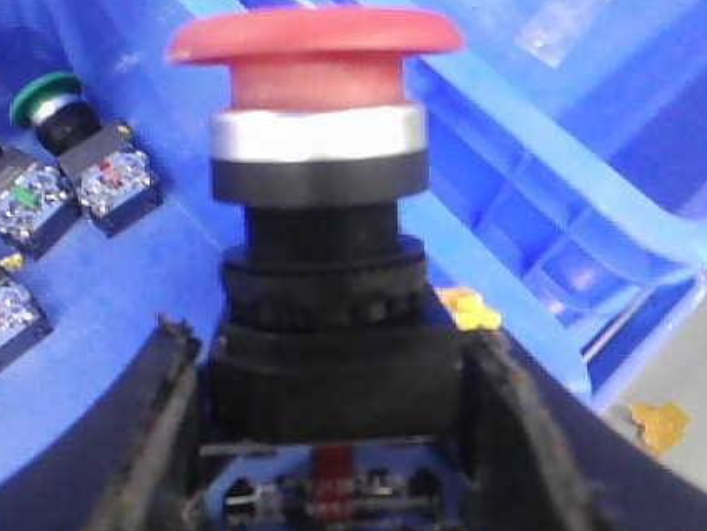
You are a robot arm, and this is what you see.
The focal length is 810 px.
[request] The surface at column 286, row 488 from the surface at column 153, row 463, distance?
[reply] 2.5 cm
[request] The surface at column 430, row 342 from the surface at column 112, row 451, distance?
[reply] 4.1 cm
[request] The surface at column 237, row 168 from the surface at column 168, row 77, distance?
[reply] 22.7 cm
